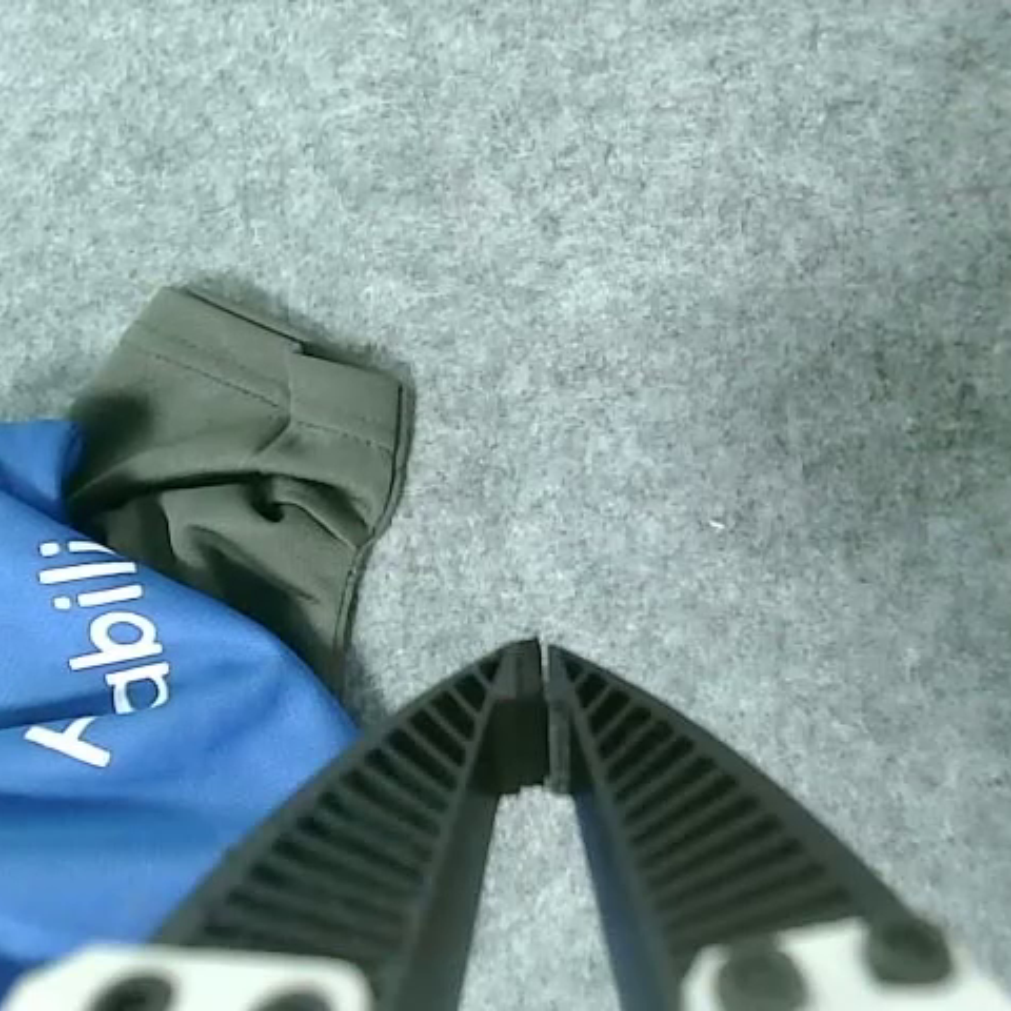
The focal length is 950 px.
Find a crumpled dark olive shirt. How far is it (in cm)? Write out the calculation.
Location: (243, 453)
Edge pixels: (106, 364), (376, 539)
Apparent span = √((376 - 106)² + (539 - 364)²) = 322 px
Physical span ≈ 8.3 cm
Depth = focal length · physical span / apparent span = 950 · 8.3 / 322 = 24.5 cm
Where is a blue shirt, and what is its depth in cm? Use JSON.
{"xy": [72, 738], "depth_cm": 20.1}
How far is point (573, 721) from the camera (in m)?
0.11
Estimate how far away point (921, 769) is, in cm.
20.9
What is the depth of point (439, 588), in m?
0.23
